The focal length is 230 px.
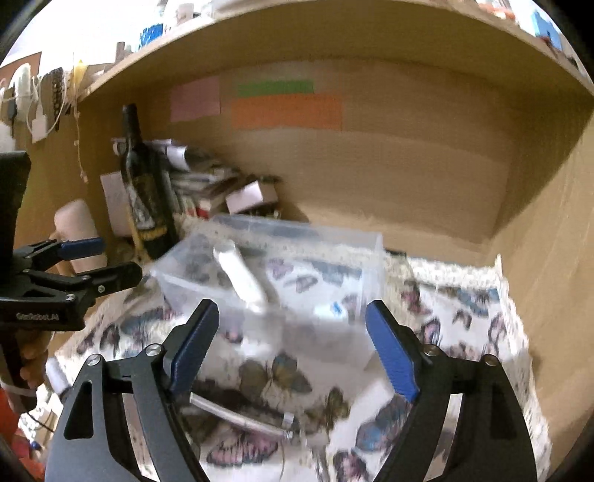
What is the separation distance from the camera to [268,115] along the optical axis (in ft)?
1.186

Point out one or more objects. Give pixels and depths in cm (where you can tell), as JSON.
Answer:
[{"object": "clear plastic box", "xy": [282, 267]}, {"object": "butterfly-print cloth", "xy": [464, 315], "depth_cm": 24.3}, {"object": "dark wine bottle", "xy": [145, 185], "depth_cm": 30.9}]

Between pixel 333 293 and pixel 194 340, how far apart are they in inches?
9.68

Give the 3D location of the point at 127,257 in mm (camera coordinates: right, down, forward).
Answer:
(-341, 23, 392)

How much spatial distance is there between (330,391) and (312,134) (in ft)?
1.221

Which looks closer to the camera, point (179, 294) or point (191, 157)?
point (179, 294)

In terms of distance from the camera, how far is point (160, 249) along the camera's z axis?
0.369 m

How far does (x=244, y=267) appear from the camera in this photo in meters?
0.310

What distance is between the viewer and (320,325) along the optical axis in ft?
0.606

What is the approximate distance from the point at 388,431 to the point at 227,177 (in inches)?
16.67

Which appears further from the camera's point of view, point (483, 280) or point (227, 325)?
point (483, 280)

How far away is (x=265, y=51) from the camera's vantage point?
0.236 m

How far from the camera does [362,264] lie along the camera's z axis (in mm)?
350

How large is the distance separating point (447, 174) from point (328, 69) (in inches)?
10.20

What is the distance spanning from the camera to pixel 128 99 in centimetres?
34.8

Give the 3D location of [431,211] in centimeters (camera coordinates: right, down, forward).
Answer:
(24.7, -6.1, 34.6)

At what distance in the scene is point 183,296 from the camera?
0.771 ft

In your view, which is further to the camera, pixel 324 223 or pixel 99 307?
pixel 324 223
